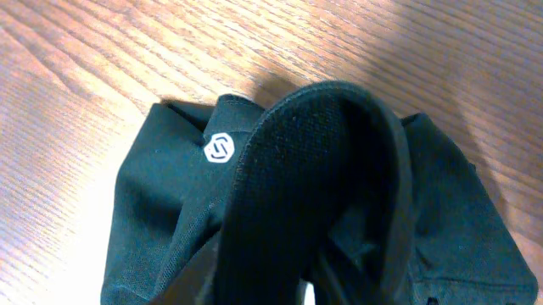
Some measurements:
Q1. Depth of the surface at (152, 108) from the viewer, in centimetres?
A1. Close to 19.5 centimetres.

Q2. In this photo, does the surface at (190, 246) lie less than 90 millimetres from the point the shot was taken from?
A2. no

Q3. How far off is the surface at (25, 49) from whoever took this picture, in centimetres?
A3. Around 21.4 centimetres.

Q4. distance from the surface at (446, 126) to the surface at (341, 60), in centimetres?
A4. approx 8.6 centimetres

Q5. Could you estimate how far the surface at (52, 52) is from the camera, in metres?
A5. About 0.213 metres from the camera.

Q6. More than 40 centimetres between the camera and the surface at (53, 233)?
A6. no

